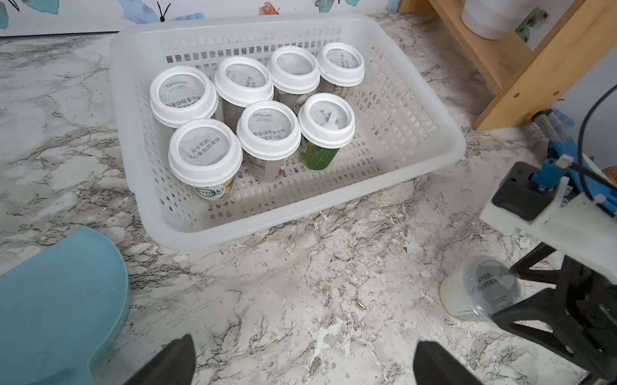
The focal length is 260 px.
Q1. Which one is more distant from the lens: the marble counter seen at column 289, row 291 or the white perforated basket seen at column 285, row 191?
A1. the white perforated basket

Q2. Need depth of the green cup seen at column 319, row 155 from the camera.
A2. 327mm

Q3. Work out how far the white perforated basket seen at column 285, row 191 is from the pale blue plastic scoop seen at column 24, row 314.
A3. 285mm

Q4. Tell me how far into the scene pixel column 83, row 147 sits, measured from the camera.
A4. 324mm

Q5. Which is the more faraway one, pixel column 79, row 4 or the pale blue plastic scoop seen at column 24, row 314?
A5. pixel column 79, row 4

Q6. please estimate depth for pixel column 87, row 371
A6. 201mm

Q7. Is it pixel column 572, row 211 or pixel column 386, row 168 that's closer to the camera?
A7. pixel column 572, row 211

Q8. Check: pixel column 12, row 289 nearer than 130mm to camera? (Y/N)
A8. N

